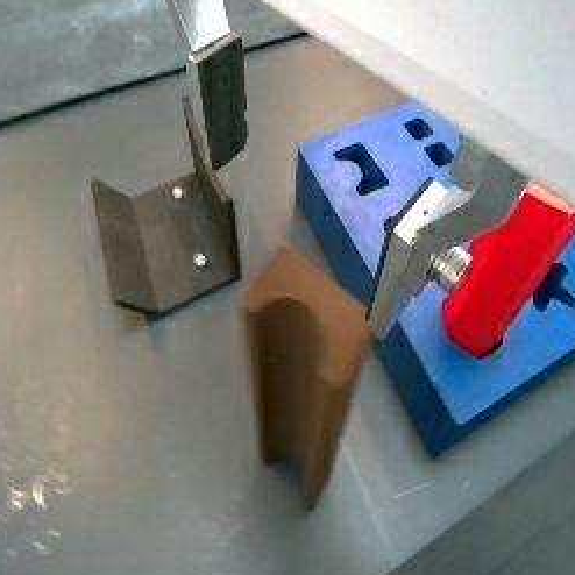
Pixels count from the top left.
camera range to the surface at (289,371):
7.0 inches
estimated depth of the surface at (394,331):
10.5 inches
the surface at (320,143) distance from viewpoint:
13.7 inches
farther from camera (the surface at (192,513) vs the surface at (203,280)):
the surface at (203,280)
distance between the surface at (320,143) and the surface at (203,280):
5.8 inches
